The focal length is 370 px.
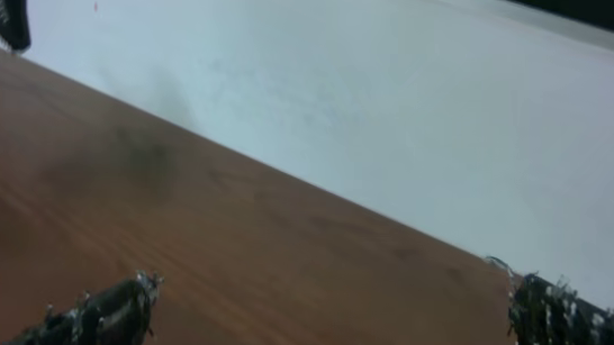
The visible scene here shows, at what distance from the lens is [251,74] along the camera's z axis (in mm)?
654

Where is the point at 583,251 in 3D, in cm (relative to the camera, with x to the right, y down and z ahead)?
(43.8, 12.5, 55.0)

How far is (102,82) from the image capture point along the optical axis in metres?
0.784

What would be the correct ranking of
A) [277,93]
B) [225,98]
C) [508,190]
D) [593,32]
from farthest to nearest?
1. [225,98]
2. [277,93]
3. [508,190]
4. [593,32]

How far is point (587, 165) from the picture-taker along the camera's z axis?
1.669 ft

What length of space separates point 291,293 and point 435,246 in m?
0.291

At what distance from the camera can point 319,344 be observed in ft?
1.257

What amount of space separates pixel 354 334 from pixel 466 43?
422 millimetres

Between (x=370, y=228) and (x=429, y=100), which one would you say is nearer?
(x=429, y=100)

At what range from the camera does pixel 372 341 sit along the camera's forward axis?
40.4 cm

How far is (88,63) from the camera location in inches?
30.73

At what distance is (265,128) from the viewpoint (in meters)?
0.681

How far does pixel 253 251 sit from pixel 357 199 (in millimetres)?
247

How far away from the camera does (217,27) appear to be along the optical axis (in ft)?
2.118

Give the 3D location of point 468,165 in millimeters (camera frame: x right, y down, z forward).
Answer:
(258, -11, 570)

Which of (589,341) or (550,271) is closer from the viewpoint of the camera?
(589,341)

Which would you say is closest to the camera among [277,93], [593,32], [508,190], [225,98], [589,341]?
[589,341]

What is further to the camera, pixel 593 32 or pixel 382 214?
pixel 382 214

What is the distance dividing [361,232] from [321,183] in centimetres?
13.3

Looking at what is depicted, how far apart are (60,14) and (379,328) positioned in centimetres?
84.4

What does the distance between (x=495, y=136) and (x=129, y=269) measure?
52.6 cm

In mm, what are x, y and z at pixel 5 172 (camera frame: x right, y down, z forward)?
(-399, 0, 497)

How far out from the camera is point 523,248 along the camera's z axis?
1.916 feet
